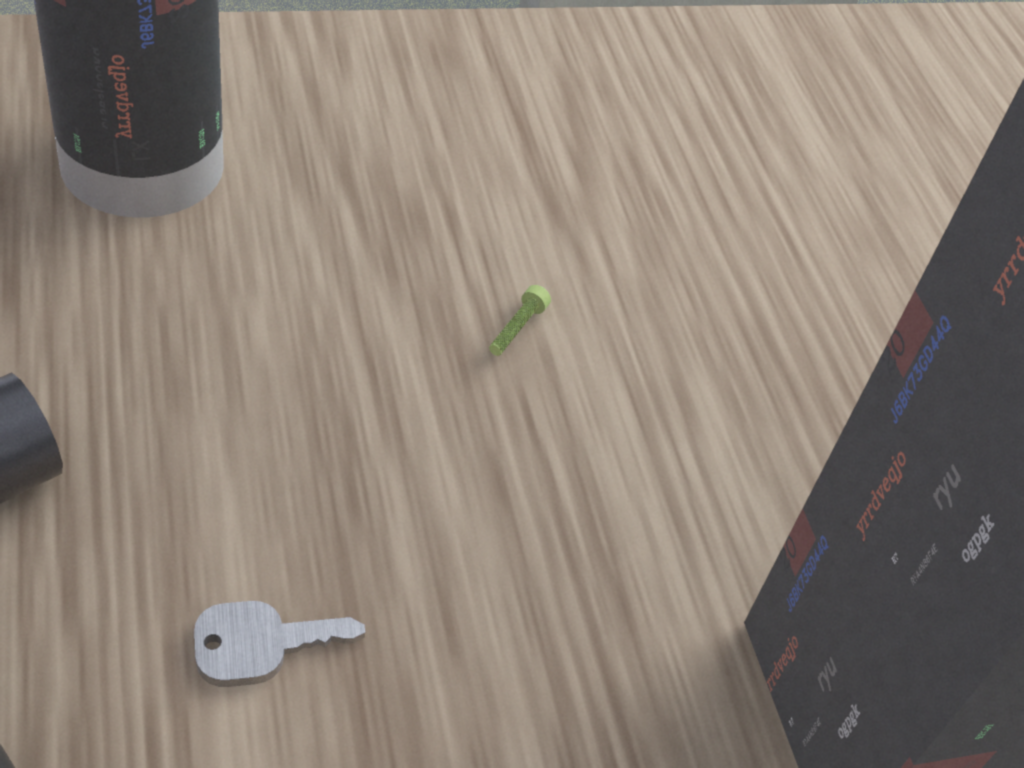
- The bolt at pixel [530, 306] vs the key at pixel [259, 641], which is nearer the lens?
- The key.
- Say the depth of the spot at pixel [117, 628]. Roughly is fine.
- 302 mm.
- Next, the distance between the key at pixel [259, 641] and the bolt at pixel [530, 306]. Roughly is fine.
- 126 mm.
- The spot at pixel [570, 367] closer than the spot at pixel [476, 79]?
- Yes.
- Say which is more distant from the camera: the spot at pixel [674, 285] or the spot at pixel [978, 12].
- The spot at pixel [978, 12].
